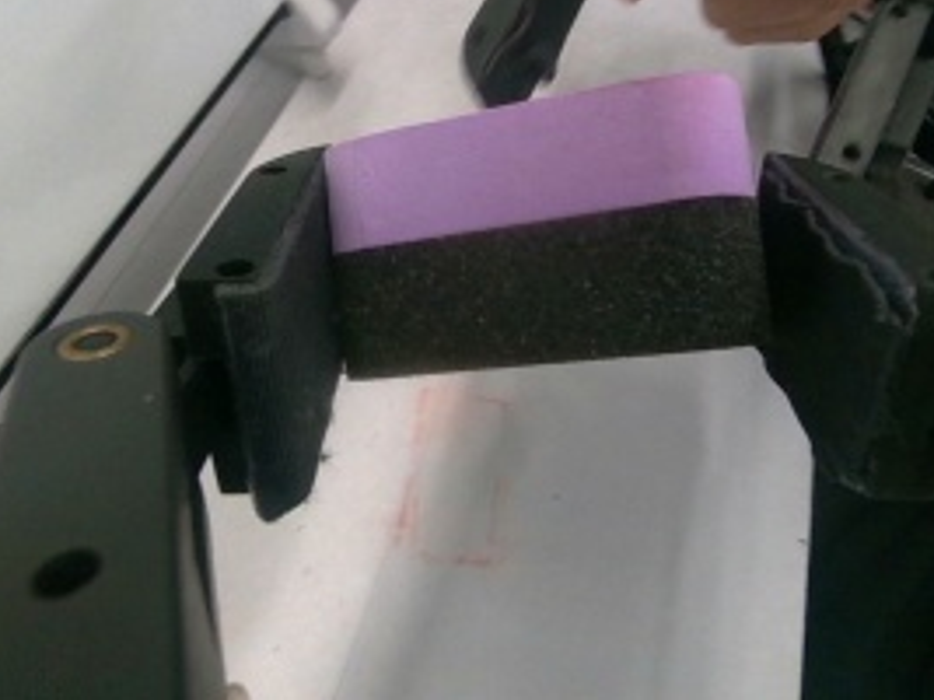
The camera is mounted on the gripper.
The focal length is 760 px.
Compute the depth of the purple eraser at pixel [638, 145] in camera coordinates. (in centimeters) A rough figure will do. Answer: 10 centimeters
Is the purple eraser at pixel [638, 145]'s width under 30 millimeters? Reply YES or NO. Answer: YES
